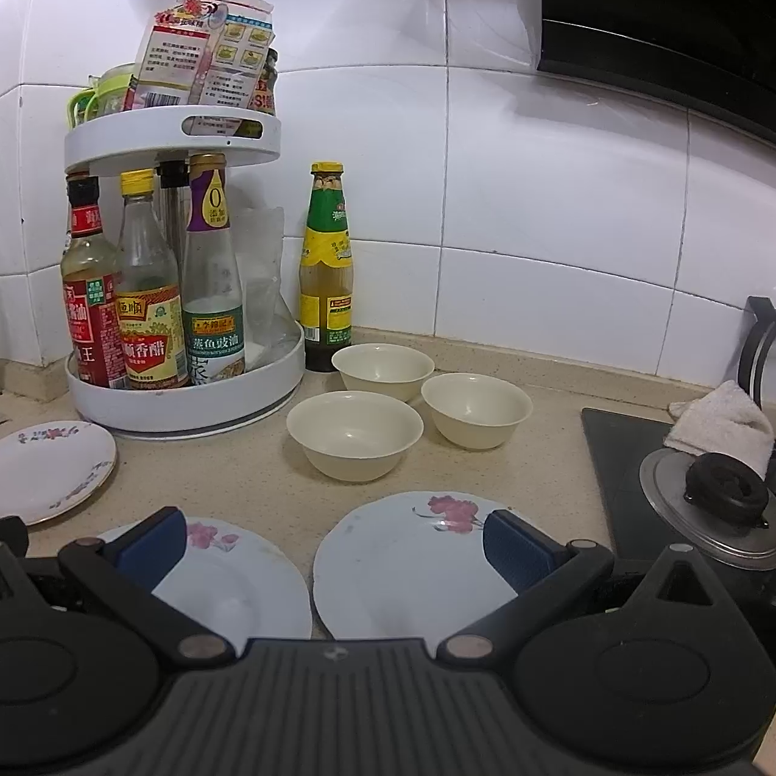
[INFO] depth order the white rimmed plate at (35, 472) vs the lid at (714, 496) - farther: white rimmed plate
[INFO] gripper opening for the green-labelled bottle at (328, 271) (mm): 66
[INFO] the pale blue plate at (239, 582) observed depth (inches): 10.6
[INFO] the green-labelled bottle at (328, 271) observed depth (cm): 53.8
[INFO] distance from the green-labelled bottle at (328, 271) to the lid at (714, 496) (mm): 493
